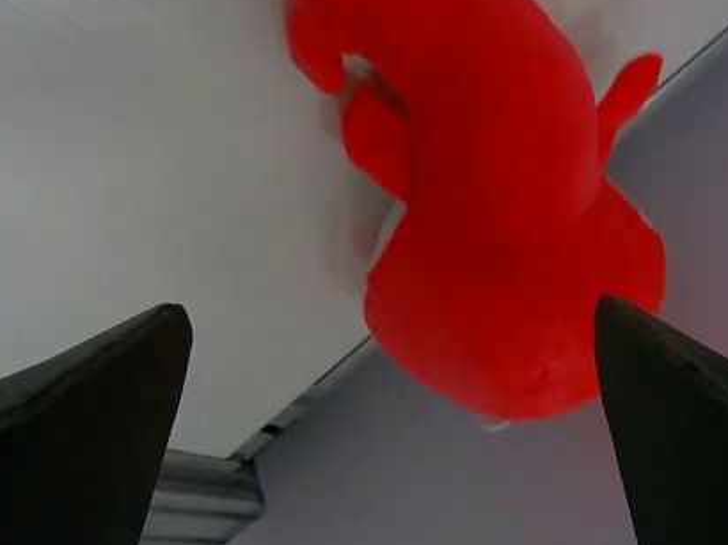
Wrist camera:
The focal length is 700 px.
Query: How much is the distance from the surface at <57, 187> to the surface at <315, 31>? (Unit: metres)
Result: 0.103 meters.
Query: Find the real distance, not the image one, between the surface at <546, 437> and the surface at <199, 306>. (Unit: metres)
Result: 0.177 meters.
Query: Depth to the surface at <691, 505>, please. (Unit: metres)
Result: 0.096 meters.
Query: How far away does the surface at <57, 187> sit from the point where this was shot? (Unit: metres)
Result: 0.243 meters.
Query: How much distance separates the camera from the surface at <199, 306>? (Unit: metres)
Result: 0.316 meters.
